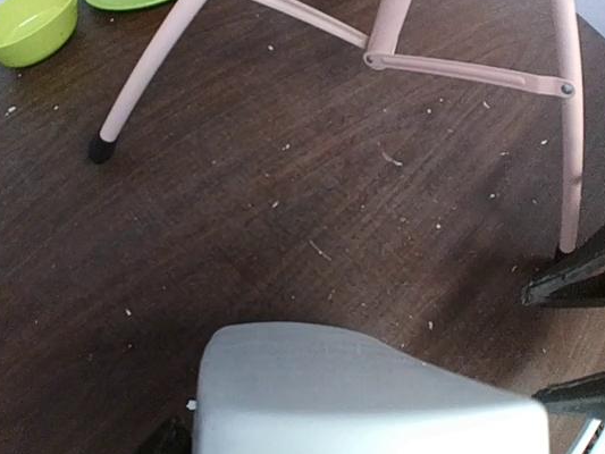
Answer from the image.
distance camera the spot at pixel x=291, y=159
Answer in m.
0.275 m
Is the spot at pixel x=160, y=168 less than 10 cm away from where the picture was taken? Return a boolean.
False
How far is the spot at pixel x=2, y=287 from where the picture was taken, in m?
0.216 m
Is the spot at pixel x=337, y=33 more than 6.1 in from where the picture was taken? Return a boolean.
True
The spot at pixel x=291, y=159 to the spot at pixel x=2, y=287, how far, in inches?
9.3 in
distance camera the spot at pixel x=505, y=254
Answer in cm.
26.2 cm
